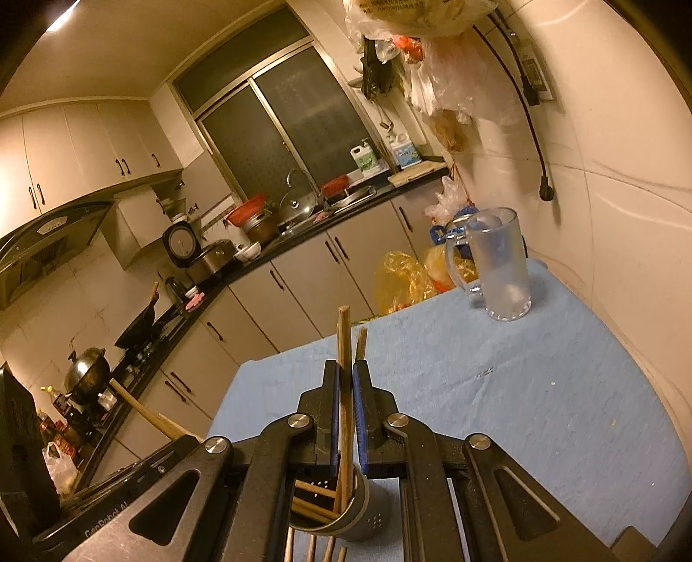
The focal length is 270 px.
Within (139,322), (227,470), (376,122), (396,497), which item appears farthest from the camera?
(376,122)

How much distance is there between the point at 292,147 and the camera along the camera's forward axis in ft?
5.487

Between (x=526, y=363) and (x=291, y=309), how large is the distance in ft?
4.772

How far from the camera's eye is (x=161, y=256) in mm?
1668

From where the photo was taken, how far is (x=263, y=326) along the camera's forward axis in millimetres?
1706

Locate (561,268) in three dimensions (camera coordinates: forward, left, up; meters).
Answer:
(0.495, -0.552, 0.077)

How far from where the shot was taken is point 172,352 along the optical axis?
1.019 meters

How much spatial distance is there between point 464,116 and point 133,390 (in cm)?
147.6

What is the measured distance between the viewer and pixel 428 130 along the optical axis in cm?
106.7

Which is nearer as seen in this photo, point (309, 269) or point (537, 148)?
point (537, 148)

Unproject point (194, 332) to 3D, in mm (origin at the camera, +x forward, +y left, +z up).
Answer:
(1192, 738, -170)

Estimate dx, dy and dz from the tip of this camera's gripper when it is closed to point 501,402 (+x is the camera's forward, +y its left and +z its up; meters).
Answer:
(0.120, -0.184, -0.083)

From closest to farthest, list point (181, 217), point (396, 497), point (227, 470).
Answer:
1. point (227, 470)
2. point (396, 497)
3. point (181, 217)

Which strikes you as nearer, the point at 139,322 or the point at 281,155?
the point at 139,322

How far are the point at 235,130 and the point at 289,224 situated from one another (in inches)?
35.13

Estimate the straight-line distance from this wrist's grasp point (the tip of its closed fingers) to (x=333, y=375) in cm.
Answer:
2.3

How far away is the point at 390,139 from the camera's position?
57.70 inches

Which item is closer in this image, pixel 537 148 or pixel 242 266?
pixel 537 148

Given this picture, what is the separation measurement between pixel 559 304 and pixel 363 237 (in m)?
1.119

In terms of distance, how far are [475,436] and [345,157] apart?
194.8 centimetres

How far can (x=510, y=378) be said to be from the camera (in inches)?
10.51

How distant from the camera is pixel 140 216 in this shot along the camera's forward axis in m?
1.266

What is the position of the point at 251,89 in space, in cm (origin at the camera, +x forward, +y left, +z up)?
(144.0, 66.9, 156.1)

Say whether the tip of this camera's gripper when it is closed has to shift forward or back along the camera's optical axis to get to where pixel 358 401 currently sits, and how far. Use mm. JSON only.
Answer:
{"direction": "back", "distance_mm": 37}

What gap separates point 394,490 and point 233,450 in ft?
0.803

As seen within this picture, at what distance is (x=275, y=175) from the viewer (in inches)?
70.50

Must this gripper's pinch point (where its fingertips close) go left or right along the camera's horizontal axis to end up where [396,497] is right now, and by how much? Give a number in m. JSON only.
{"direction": "right", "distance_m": 0.058}
